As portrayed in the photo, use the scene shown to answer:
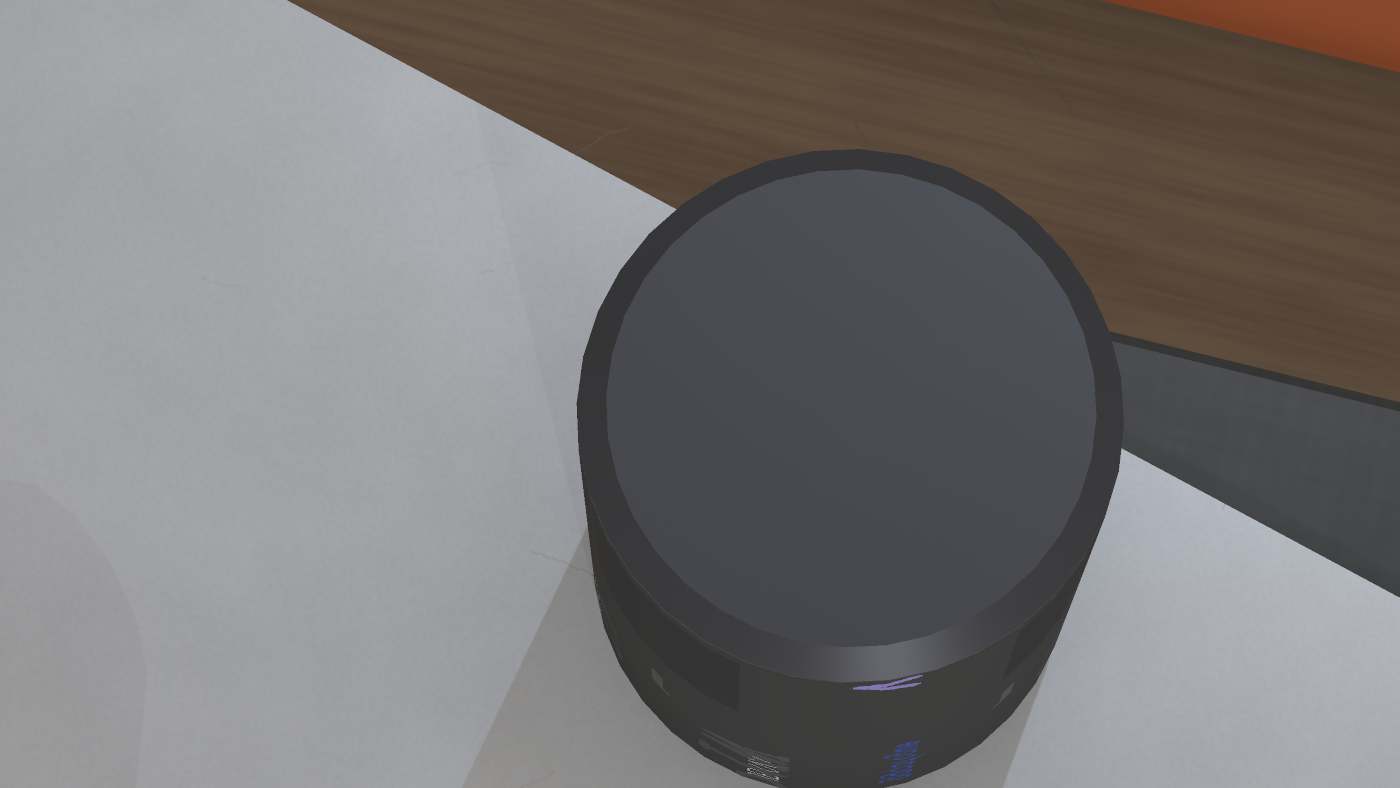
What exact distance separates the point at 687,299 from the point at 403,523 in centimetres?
11.9

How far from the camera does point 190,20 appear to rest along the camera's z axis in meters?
0.791

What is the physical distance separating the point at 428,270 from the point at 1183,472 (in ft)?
0.405

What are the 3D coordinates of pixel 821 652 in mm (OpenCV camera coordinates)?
(16, 34, 657)

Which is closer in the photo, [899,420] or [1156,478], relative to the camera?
[899,420]

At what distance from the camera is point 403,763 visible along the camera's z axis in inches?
30.06

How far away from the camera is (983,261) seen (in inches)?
26.29

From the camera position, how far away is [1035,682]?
0.759m

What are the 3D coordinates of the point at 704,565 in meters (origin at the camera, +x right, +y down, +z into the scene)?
(0.001, 0.023, 0.658)

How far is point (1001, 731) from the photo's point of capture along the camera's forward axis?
0.764 m

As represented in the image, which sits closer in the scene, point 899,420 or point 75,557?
point 899,420

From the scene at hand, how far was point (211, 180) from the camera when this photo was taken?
2.574ft

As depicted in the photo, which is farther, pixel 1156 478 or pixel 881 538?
pixel 1156 478

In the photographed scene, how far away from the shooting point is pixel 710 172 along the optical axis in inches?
64.26

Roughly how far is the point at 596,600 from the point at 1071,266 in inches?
5.06

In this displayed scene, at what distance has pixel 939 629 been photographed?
656 millimetres

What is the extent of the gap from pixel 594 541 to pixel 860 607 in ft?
0.176
